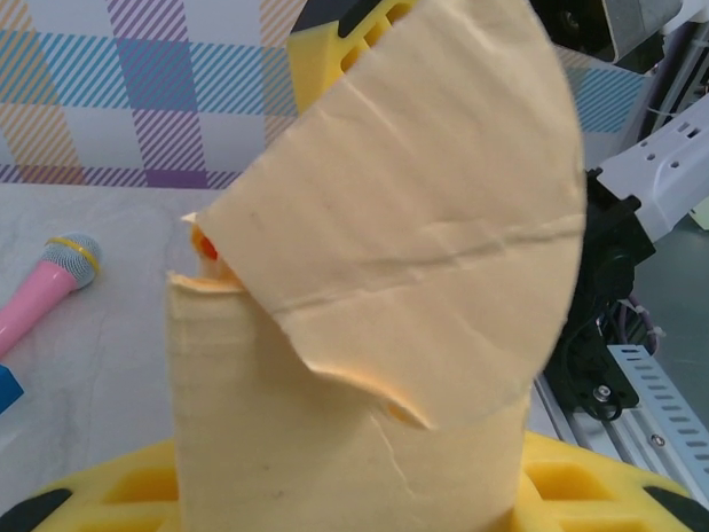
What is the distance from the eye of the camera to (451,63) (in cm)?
4.8

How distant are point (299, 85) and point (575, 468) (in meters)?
0.159

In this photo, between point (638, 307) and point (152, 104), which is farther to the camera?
point (152, 104)

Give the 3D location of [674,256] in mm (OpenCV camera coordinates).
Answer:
(412, -13, 578)

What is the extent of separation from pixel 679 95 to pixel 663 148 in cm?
32.9

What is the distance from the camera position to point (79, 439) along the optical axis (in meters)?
0.323

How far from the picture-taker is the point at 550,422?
37.0 cm

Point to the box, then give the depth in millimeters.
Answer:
(369, 339), 50 millimeters

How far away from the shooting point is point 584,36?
0.156 meters

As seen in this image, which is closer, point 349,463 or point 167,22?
point 349,463

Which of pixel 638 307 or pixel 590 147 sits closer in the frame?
pixel 638 307

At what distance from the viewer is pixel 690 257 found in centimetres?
57.7

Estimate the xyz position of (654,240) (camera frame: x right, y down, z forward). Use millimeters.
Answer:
(232, -20, 347)

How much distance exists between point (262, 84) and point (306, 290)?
0.606 m

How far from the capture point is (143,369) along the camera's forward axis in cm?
37.4

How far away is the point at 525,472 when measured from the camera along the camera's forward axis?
67 millimetres

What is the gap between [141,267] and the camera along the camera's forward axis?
470 millimetres
